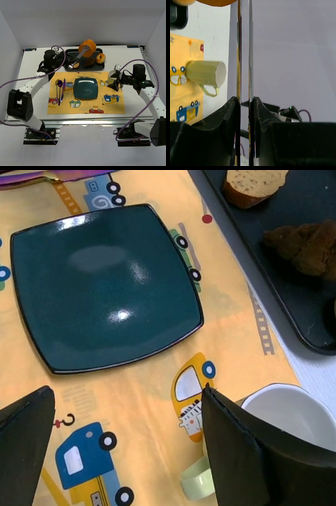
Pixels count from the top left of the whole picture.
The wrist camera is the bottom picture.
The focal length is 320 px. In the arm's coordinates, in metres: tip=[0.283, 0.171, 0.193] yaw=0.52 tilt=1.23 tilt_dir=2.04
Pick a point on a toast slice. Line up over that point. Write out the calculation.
Toast slice: at (254, 178)
Going straight down, the gripper lands at: (112, 434)
Offset right in the image ≈ 0.170 m
Offset up in the image ≈ 0.322 m
Image right, in the arm's axes = (cos(yaw), sin(yaw)) = (cos(0.52), sin(0.52)) = (0.868, 0.497)
Image up, in the arm's axes = (-sin(yaw), cos(yaw)) = (-0.497, 0.868)
Move = offset right × image right + offset up × image up = 0.170 × (0.868, 0.497) + 0.322 × (-0.497, 0.868) = (-0.012, 0.364) m
Target = tip + move = (0.283, 0.171) + (-0.012, 0.364) = (0.271, 0.535) m
Length of the move = √((-0.012)² + 0.364²) = 0.364 m
Lined up before the move (within 0.02 m)? 0.364 ≥ 0.02, so no
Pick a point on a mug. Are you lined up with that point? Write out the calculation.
Mug: at (291, 415)
Going straight down, the gripper lands at: (112, 434)
Offset right in the image ≈ 0.138 m
Offset up in the image ≈ 0.007 m
Image right, in the arm's axes = (cos(yaw), sin(yaw)) = (cos(0.52), sin(0.52)) = (0.868, 0.497)
Image up, in the arm's axes = (-sin(yaw), cos(yaw)) = (-0.497, 0.868)
Move = offset right × image right + offset up × image up = 0.138 × (0.868, 0.497) + 0.007 × (-0.497, 0.868) = (0.116, 0.075) m
Target = tip + move = (0.283, 0.171) + (0.116, 0.075) = (0.399, 0.246) m
Length of the move = √(0.116² + 0.075²) = 0.138 m
Lined up (within 0.02 m)? 0.138 ≥ 0.02, so no
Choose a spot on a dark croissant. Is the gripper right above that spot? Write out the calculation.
Dark croissant: at (315, 248)
Going straight down, the gripper lands at: (112, 434)
Offset right in the image ≈ 0.214 m
Offset up in the image ≈ 0.198 m
Image right, in the arm's axes = (cos(yaw), sin(yaw)) = (cos(0.52), sin(0.52)) = (0.868, 0.497)
Image up, in the arm's axes = (-sin(yaw), cos(yaw)) = (-0.497, 0.868)
Move = offset right × image right + offset up × image up = 0.214 × (0.868, 0.497) + 0.198 × (-0.497, 0.868) = (0.087, 0.278) m
Target = tip + move = (0.283, 0.171) + (0.087, 0.278) = (0.370, 0.449) m
Length of the move = √(0.087² + 0.278²) = 0.291 m
Lined up (within 0.02 m)? 0.291 ≥ 0.02, so no
